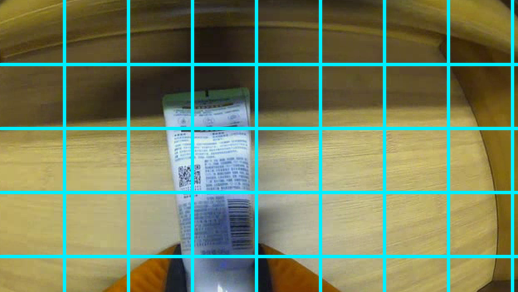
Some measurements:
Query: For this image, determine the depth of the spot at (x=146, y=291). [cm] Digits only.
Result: 9.3
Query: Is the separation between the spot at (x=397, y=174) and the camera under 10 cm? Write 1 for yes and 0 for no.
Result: 0
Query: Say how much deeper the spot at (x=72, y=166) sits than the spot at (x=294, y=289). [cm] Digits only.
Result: 5.6
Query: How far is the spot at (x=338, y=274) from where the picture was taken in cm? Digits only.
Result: 16.0
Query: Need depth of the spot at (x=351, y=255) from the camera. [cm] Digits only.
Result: 16.5
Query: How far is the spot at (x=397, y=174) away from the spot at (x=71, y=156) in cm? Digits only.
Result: 24.0
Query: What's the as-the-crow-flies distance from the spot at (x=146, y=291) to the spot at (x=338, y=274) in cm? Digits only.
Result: 12.5
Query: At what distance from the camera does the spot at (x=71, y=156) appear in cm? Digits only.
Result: 15.8
